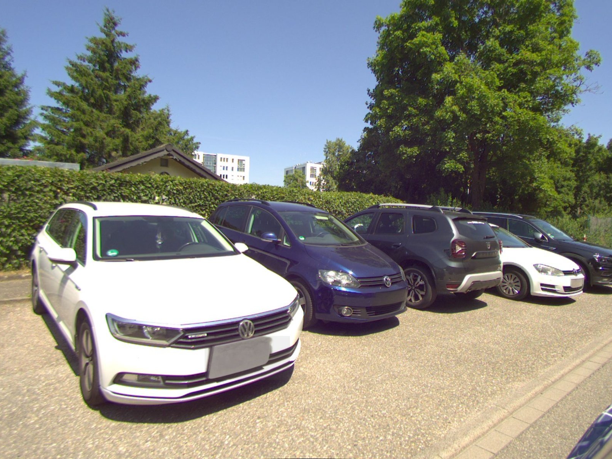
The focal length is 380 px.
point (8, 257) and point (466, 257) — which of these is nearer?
point (466, 257)

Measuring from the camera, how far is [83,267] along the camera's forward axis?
3.32 m

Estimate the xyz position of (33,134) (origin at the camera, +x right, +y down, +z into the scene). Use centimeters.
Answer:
(-1440, -481, 2013)

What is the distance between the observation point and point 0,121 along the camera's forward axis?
2184 cm

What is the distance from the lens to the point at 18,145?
74.0ft

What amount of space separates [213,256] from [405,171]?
56.0ft

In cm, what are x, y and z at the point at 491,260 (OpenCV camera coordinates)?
(295, 47, 602)

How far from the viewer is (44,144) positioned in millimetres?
19651

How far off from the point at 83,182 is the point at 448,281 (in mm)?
6900

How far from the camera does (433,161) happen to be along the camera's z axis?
21.0 m

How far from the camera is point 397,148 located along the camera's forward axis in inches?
695

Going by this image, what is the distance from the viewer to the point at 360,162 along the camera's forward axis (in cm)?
2385

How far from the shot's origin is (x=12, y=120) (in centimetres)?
2214

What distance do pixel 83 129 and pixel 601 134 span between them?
61.5 metres

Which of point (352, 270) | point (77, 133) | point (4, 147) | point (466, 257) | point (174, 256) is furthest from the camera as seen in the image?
point (4, 147)

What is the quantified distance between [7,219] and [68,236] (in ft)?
9.14

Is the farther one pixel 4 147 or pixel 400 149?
pixel 4 147

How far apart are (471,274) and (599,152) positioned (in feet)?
203

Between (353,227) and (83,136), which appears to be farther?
(83,136)

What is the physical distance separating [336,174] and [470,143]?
10067mm

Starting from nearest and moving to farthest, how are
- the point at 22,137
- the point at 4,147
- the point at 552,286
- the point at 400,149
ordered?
the point at 552,286
the point at 400,149
the point at 4,147
the point at 22,137

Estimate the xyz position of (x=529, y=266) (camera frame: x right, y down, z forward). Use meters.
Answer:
(4.27, 0.68, 7.20)

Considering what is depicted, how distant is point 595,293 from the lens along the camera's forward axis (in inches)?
329
